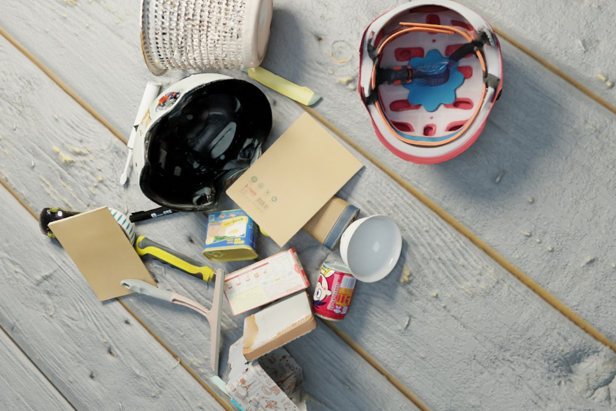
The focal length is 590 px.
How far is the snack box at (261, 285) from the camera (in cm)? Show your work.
Edges: (226, 297), (302, 266)
Real size across the line of sight ~ 15.3 cm
Size in pixels = sqrt((302 - 226)**2 + (297 - 266)**2) = 82 px
Depth = focal length * real size / size in pixels = 590 * 15.3 / 82 = 110.1 cm
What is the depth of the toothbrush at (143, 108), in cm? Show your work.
Edges: (155, 82), (120, 183)
Real size across the line of sight ~ 22.0 cm
Size in pixels = sqrt((155 - 120)**2 + (183 - 82)**2) = 107 px
Depth = focal length * real size / size in pixels = 590 * 22.0 / 107 = 121.3 cm
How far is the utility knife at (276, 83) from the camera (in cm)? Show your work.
Edges: (244, 68), (317, 102)
Real size across the line of sight ~ 14.9 cm
Size in pixels = sqrt((317 - 244)**2 + (102 - 68)**2) = 81 px
Depth = focal length * real size / size in pixels = 590 * 14.9 / 81 = 108.5 cm
